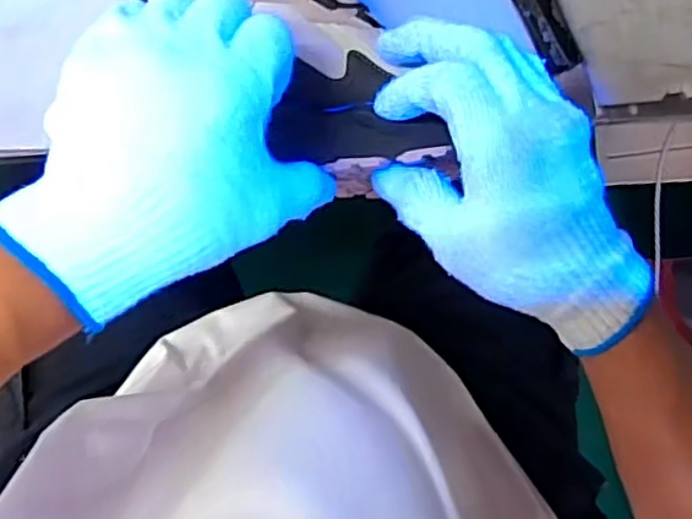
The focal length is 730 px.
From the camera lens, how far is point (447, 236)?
34.9cm

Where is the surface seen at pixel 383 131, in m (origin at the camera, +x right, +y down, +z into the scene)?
(0.020, -0.066, 0.359)

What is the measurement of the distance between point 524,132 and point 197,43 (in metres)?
0.15

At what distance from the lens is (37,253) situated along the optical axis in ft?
0.99

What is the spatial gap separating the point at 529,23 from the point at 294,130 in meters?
0.18

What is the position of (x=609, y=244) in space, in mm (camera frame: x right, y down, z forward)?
(126, -8, 340)

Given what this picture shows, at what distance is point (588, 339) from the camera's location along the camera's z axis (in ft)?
1.15

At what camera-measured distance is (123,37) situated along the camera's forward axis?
1.021ft

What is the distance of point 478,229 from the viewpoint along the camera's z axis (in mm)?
339

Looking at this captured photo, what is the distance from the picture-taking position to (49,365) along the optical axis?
0.55m

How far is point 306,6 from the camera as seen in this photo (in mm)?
376

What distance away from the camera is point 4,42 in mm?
424

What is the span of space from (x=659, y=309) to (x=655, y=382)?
35 mm

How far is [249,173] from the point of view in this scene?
32.3cm

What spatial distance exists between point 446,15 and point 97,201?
0.25 m

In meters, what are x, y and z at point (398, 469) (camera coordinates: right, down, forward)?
(0.022, 0.078, 0.294)

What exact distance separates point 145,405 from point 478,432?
0.702ft

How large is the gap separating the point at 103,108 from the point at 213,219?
0.07 meters
